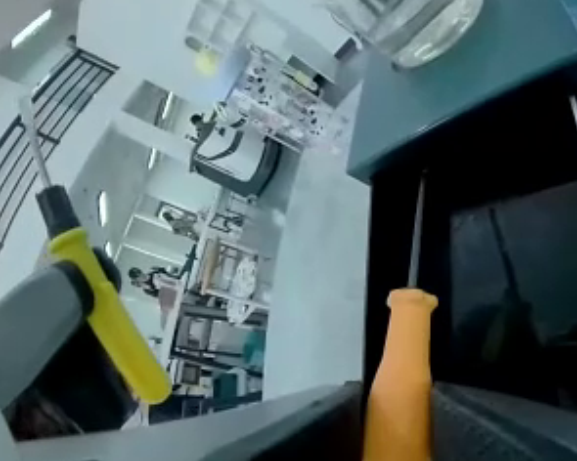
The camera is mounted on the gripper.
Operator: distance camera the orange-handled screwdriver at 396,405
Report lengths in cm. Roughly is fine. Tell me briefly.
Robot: The depth is 9 centimetres.
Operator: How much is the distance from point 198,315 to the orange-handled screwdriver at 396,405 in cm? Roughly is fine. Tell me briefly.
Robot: Roughly 226 centimetres in a straight line.
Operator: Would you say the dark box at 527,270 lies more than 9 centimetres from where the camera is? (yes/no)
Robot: yes
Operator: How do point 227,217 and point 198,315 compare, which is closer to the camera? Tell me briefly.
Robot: That's point 198,315.
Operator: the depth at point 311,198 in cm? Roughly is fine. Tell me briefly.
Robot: Maybe 50 centimetres.
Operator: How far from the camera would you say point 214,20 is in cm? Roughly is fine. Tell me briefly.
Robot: It's 350 centimetres away.
